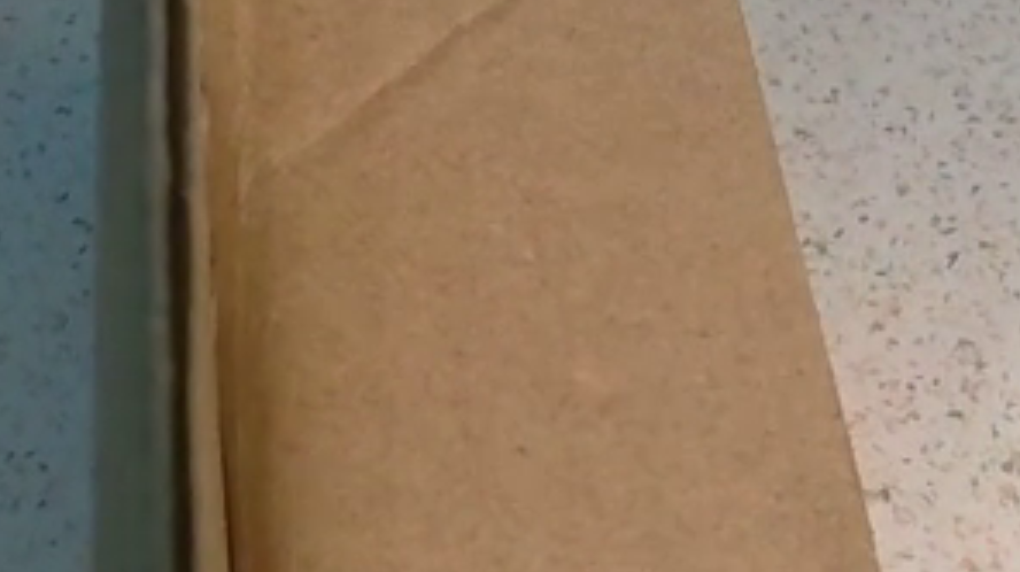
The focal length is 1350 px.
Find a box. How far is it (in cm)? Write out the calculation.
Pixel: (508, 501)
Edges: (101, 460), (849, 460)
Size in the image = 849 - 101 = 748 px
True size ≈ 5.0 cm
Depth = focal length · true size / size in the image = 1350 · 5.0 / 748 = 9.0 cm
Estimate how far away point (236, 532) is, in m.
0.084
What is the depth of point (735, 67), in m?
0.111
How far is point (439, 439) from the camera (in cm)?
8.9
